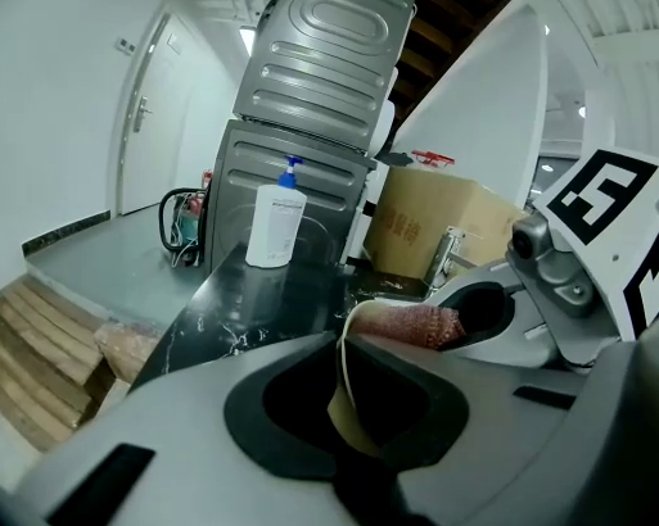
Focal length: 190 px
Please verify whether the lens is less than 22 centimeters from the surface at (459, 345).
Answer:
Yes
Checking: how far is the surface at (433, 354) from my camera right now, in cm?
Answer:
About 7.6 centimeters
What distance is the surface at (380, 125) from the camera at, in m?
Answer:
About 0.583 meters
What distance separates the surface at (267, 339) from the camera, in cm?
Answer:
About 20.6 centimeters
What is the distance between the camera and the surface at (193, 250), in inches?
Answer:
About 44.9 inches
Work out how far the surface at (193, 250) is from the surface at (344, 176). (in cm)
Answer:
About 110.8 centimeters
